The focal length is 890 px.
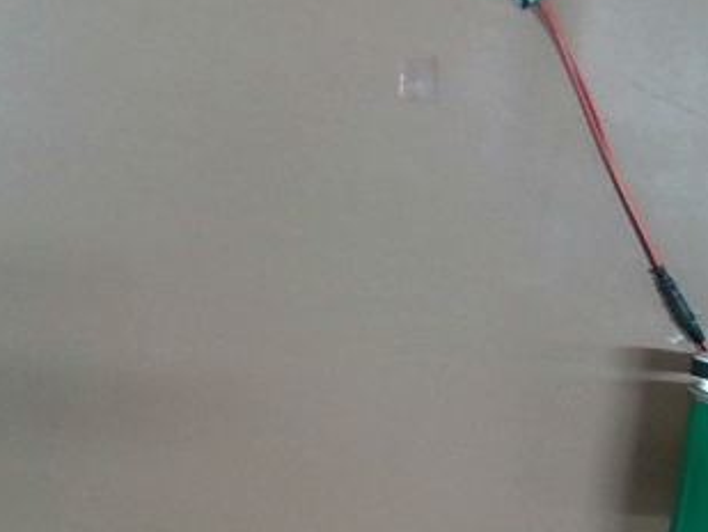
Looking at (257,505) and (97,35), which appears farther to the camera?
(257,505)

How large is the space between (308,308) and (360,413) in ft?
0.263

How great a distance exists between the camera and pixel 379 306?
590mm

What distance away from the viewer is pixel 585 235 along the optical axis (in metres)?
0.588

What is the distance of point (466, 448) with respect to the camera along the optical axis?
0.604 meters

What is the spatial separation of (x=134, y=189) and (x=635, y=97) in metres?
0.332

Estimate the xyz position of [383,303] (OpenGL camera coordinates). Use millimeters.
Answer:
(20, -25, -590)

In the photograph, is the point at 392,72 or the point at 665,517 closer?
the point at 392,72

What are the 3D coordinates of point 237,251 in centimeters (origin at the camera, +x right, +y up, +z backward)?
(-7.6, 1.0, -58.2)

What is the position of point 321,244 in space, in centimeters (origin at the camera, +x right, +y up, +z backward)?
(-2.1, 1.4, -58.3)

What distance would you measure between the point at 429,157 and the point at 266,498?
25.4 cm

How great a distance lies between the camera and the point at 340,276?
23.09 inches

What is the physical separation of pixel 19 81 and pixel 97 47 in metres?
0.054

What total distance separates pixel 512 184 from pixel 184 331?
0.236 metres

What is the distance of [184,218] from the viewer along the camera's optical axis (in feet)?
1.898

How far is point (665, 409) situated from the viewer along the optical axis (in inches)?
23.81

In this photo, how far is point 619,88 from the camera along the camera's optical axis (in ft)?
1.892

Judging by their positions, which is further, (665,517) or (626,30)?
(665,517)

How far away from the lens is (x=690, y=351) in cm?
60.0

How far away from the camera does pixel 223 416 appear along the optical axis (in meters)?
0.595

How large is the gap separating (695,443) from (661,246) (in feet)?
0.433
